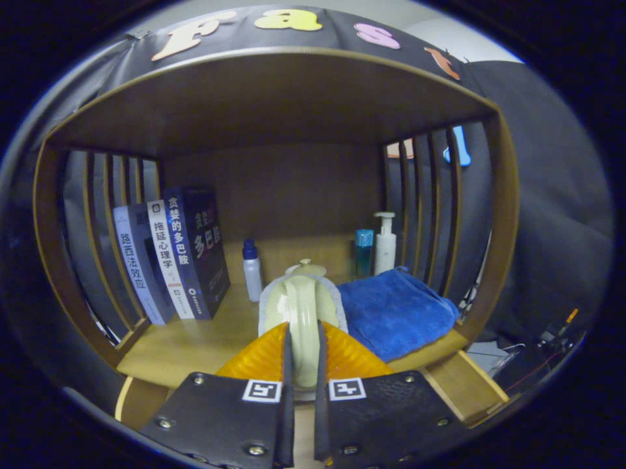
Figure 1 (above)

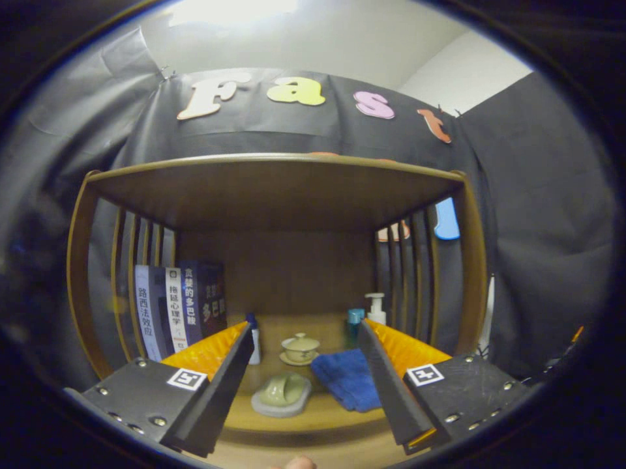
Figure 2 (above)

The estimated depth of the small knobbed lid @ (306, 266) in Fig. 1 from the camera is 41.3 centimeters.
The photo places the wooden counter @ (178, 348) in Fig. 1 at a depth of 23.6 centimeters.
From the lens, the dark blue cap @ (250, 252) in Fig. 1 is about 38.2 centimeters away.
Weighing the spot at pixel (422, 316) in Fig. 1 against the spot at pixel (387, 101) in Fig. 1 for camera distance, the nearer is the spot at pixel (387, 101) in Fig. 1.
